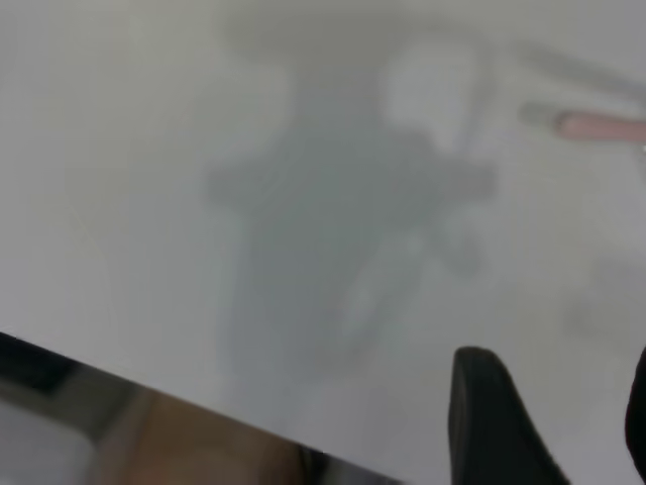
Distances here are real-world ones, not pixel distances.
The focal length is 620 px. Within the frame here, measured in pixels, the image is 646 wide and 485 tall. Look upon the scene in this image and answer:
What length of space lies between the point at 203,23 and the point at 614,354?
29.9 centimetres

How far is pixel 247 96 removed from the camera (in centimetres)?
34.1

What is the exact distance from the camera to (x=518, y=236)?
1.158ft

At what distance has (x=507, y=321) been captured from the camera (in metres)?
0.364

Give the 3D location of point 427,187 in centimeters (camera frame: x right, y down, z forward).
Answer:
(5.5, -3.5, 34.9)

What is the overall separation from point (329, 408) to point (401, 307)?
0.078 meters

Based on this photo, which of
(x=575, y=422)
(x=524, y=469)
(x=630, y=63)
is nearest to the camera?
(x=524, y=469)

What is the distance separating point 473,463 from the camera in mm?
85

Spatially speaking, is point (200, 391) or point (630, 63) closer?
point (630, 63)

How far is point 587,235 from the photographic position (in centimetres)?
35.1

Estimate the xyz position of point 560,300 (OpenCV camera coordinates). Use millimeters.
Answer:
(133, 29, 360)

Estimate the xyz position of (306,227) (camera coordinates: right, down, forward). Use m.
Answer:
(-0.014, -0.013, 0.356)

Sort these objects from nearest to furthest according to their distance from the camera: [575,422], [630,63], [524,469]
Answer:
[524,469] < [630,63] < [575,422]

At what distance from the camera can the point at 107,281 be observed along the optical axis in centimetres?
36.7

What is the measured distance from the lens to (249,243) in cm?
35.9

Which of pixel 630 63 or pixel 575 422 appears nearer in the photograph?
pixel 630 63

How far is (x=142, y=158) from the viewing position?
13.79 inches

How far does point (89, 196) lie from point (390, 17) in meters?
0.195

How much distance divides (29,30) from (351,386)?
0.270 meters

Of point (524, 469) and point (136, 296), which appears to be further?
point (136, 296)

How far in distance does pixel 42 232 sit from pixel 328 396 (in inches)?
7.64

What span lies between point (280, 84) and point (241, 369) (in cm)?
17.0

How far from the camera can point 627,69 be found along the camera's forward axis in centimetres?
33.2
